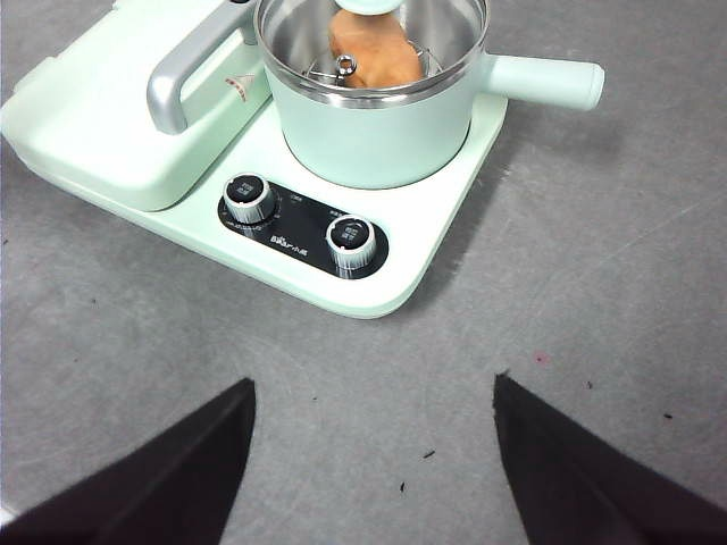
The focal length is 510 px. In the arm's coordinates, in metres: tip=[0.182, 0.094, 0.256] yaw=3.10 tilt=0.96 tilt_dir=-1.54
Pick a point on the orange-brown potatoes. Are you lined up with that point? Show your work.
Orange-brown potatoes: at (375, 51)
Going straight down, the gripper lands at: (407, 530)
Offset right in the image ≈ -0.009 m
Offset up in the image ≈ 0.271 m
Image right, in the arm's axes = (cos(yaw), sin(yaw)) = (cos(3.10), sin(3.10)) = (-0.999, 0.042)
Image up, in the arm's axes = (-sin(yaw), cos(yaw)) = (-0.042, -0.999)
Move = offset right × image right + offset up × image up = -0.009 × (-0.999, 0.042) + 0.271 × (-0.042, -0.999) = (-0.002, -0.271) m
Target = tip + move = (0.182, 0.094) + (-0.002, -0.271) = (0.180, -0.177) m
Length of the move = √((-0.002)² + (-0.271)²) = 0.271 m
Lined up (within 0.02 m)? 0.271 ≥ 0.02, so no
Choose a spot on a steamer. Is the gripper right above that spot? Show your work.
Steamer: at (375, 136)
Going straight down, the gripper lands at: (407, 530)
Offset right in the image ≈ -0.011 m
Offset up in the image ≈ 0.219 m
Image right, in the arm's axes = (cos(yaw), sin(yaw)) = (cos(3.10), sin(3.10)) = (-0.999, 0.042)
Image up, in the arm's axes = (-sin(yaw), cos(yaw)) = (-0.042, -0.999)
Move = offset right × image right + offset up × image up = -0.011 × (-0.999, 0.042) + 0.219 × (-0.042, -0.999) = (0.002, -0.219) m
Target = tip + move = (0.182, 0.094) + (0.002, -0.219) = (0.184, -0.125) m
Length of the move = √(0.002² + (-0.219)²) = 0.219 m
Lined up (within 0.02 m)? 0.219 ≥ 0.02, so no
